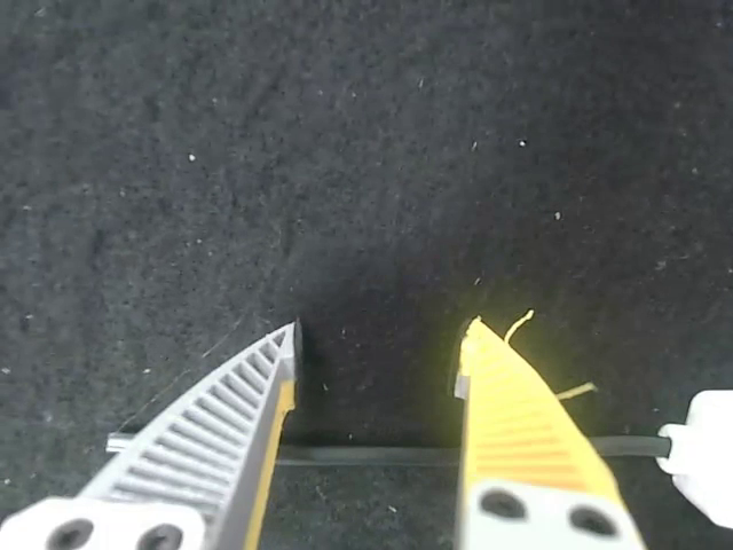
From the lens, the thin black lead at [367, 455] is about 12 cm away.
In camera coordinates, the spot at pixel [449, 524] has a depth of 13 cm.
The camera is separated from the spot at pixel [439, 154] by 12 cm.
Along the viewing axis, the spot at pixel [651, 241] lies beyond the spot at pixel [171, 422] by 3 cm.
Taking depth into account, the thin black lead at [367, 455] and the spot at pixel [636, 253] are 8 cm apart.
